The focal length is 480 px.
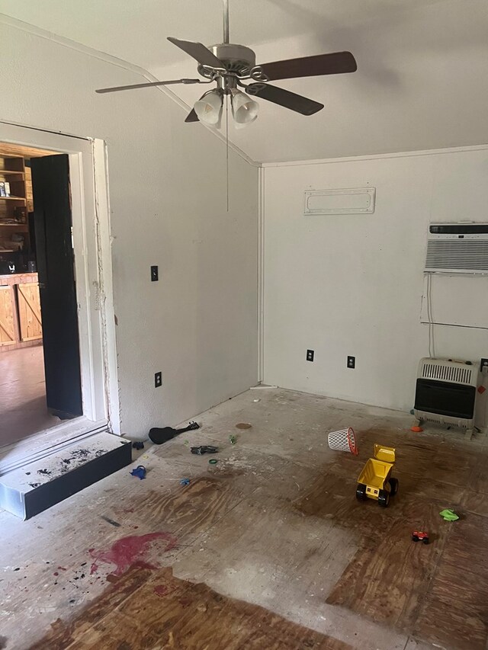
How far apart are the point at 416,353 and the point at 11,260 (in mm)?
4853

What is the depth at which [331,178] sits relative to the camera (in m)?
4.22

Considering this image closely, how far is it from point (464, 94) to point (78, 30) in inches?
89.2

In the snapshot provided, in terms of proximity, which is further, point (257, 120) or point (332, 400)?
point (332, 400)

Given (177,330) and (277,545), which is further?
(177,330)

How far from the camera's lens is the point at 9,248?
604 centimetres

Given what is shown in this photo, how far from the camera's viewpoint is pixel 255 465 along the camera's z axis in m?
3.12

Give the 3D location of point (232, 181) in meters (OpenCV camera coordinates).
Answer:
(-0.10, -1.25, 4.17)

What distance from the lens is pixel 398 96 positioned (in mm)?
3035

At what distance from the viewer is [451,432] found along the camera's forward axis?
3.70m

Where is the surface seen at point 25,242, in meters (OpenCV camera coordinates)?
(-2.82, -1.06, 6.18)

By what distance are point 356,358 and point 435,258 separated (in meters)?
1.10

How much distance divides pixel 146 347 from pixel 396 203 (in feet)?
7.71

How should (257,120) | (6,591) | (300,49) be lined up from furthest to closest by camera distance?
(257,120), (300,49), (6,591)

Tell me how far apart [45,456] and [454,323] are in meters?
3.18

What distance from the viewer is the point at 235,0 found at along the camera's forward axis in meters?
2.16

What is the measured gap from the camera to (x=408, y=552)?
228 cm

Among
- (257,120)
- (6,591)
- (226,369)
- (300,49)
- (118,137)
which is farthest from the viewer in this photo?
(226,369)

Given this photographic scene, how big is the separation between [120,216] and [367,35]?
1.77m

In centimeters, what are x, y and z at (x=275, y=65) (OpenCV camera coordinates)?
(12, -102, 187)

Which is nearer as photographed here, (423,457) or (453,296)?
(423,457)

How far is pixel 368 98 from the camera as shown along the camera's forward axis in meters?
3.11

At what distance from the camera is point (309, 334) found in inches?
179
